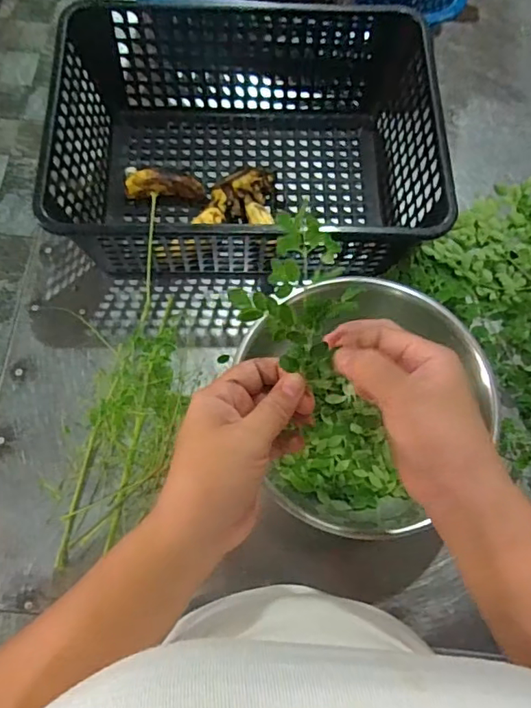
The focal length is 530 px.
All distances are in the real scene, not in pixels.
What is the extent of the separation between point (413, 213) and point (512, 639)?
0.385 m

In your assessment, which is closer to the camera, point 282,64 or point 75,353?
point 75,353

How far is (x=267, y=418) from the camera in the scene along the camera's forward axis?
28.4cm

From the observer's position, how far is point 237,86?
0.625 meters

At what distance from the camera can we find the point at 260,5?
56.9cm

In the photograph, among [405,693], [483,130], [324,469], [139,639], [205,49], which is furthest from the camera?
[483,130]

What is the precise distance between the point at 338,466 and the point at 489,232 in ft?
1.038

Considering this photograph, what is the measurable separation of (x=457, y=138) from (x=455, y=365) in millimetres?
457

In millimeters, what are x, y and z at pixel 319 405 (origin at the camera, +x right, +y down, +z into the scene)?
(49, 47, 487)

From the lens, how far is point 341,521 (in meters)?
0.442

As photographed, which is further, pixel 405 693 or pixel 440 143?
pixel 440 143

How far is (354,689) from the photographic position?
15.8 cm

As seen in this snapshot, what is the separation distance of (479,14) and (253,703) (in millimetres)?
854

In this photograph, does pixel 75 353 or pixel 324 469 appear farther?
pixel 75 353

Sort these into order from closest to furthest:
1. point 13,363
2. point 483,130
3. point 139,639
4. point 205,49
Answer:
point 139,639
point 13,363
point 205,49
point 483,130

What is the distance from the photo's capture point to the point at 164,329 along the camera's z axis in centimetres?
53.8

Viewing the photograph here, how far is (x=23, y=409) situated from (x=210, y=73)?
41.7cm

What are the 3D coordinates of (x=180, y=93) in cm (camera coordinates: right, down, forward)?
(-9.7, -29.5, 61.9)

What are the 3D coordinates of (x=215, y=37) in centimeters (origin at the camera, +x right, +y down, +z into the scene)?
(-5.4, -33.7, 58.7)

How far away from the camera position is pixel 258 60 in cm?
60.9

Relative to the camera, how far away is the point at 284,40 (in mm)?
597

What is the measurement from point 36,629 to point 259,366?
181mm

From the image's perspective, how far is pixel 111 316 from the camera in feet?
1.780
